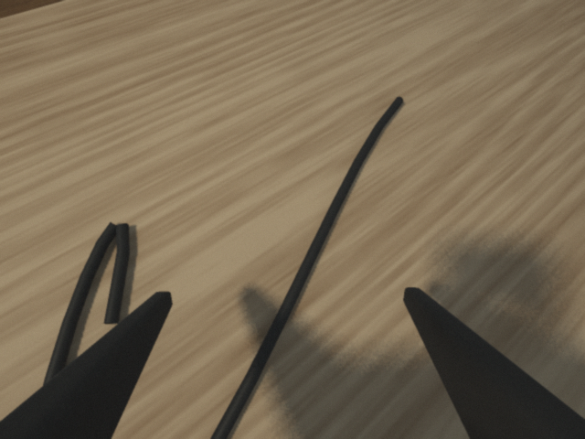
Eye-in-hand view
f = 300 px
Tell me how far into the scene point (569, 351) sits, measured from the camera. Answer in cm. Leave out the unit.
15.6
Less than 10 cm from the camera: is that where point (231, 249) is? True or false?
false
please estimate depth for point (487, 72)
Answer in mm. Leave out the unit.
244
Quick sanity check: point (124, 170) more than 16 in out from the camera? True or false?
false
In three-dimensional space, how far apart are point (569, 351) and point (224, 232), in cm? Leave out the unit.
19.0
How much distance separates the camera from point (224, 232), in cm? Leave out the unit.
16.6
